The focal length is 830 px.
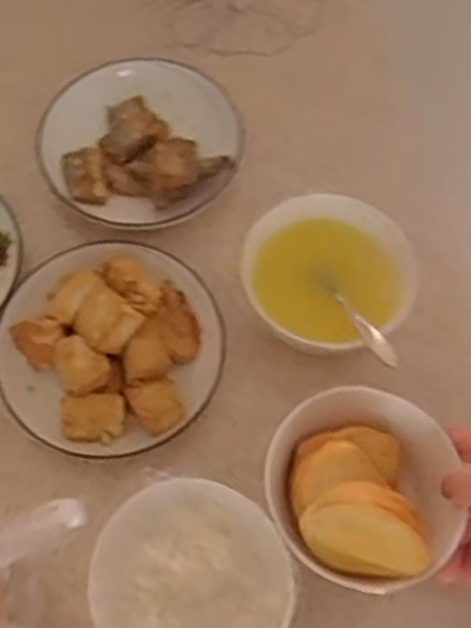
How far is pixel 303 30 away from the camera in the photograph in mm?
809

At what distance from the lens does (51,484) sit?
0.62 meters

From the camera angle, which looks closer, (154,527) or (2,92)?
(154,527)

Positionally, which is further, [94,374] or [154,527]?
[94,374]

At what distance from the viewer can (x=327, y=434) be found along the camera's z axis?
59.7cm

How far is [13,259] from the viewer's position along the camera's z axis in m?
0.68

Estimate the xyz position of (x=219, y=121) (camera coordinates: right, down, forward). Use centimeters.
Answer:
(-1.5, -17.3, 73.8)

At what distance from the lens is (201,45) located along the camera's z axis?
0.81 meters

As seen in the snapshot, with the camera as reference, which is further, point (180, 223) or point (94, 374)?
point (180, 223)

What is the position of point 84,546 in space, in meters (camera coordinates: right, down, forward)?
(-0.109, 0.163, 0.605)

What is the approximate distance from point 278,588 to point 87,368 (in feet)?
0.65

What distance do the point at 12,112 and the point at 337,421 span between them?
44.0 cm

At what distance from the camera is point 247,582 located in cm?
55.0

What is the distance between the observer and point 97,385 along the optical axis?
24.30 inches

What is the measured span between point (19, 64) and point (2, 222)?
22.5cm

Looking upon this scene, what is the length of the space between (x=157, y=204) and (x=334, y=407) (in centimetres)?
23.1

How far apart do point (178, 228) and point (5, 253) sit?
0.15m

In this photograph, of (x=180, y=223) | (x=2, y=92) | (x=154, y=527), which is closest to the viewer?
(x=154, y=527)

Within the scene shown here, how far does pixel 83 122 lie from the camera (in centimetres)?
75.1

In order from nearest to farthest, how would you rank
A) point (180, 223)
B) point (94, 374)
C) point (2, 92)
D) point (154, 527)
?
point (154, 527), point (94, 374), point (180, 223), point (2, 92)

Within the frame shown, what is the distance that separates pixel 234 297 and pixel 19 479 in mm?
221

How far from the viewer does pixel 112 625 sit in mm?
529

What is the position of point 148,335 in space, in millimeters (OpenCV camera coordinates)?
(-67, 15, 633)
